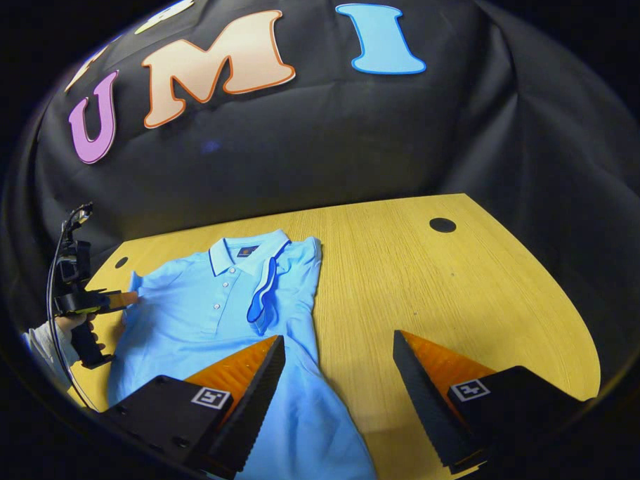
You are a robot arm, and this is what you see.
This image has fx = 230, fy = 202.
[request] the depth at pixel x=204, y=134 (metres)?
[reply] Approx. 0.383m.
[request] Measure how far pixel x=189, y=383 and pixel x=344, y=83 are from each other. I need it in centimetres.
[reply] Approx. 51.9cm.
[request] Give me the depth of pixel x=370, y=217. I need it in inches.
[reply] Approx. 17.7in.
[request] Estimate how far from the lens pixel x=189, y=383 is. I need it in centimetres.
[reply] Approx. 6.8cm.
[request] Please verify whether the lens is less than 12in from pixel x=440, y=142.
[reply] No.
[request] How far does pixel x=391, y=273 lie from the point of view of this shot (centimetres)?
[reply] Approx. 31.2cm.
